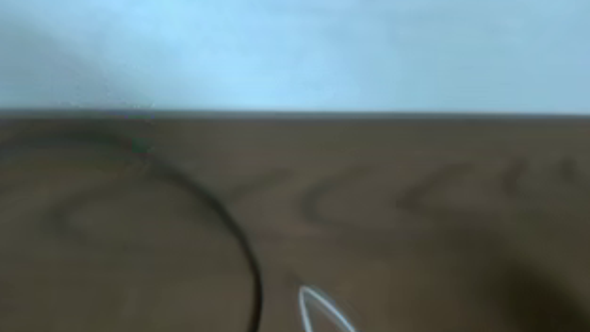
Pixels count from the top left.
The spot at [55, 289] has a depth from the camera of 48 centimetres.
The spot at [91, 38] and the spot at [334, 99] sit about 23 centimetres from each other.
Along the camera's viewing axis, the spot at [149, 95] is 56 centimetres out.
The spot at [91, 38] appears at a camera distance of 49 centimetres.
In camera coordinates, the spot at [181, 297] has a depth of 50 centimetres.
